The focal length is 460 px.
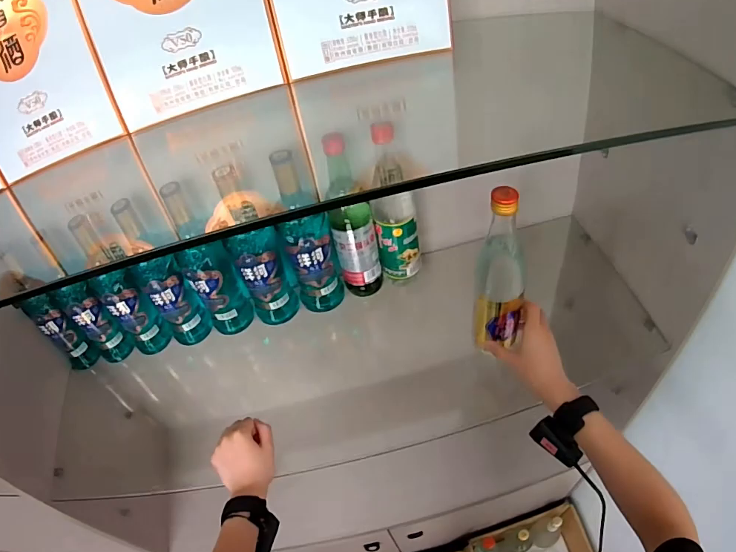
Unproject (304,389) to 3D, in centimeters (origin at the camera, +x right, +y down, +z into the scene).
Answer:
(-13.0, 23.4, 91.4)

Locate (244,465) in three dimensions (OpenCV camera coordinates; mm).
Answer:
(-153, 238, 522)

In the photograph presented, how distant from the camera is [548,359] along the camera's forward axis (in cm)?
51.5

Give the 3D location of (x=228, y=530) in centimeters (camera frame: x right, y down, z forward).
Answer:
(-15.3, 28.2, 43.1)

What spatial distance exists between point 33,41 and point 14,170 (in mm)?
158

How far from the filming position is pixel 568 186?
2.701 ft

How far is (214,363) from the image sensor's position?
0.80 m

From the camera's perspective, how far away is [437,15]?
393 millimetres

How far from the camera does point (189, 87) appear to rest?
391 mm

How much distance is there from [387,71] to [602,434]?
0.44 metres

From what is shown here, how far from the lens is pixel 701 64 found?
0.39 metres

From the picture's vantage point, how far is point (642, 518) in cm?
34.8

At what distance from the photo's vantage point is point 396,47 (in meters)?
0.41

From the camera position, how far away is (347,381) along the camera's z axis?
917mm
